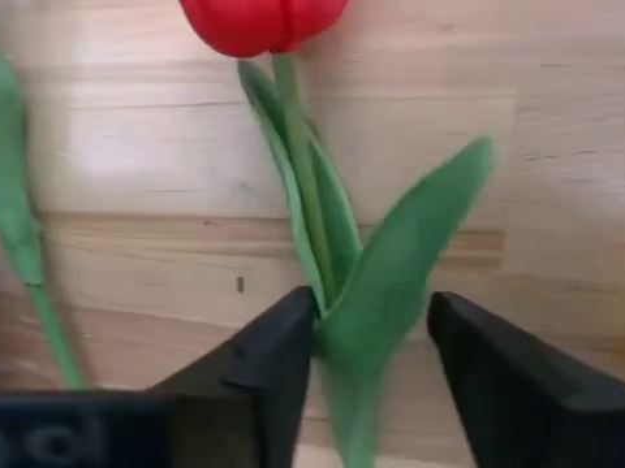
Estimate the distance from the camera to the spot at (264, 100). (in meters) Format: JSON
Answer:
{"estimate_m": 0.092}
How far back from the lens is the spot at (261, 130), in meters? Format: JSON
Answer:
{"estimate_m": 0.097}
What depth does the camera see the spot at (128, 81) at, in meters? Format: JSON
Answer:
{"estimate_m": 0.103}
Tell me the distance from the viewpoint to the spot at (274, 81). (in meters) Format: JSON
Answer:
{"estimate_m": 0.092}
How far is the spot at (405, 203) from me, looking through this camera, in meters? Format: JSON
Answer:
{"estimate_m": 0.090}
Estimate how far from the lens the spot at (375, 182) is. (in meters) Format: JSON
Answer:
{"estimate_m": 0.092}
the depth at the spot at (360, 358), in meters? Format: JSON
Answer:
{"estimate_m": 0.100}
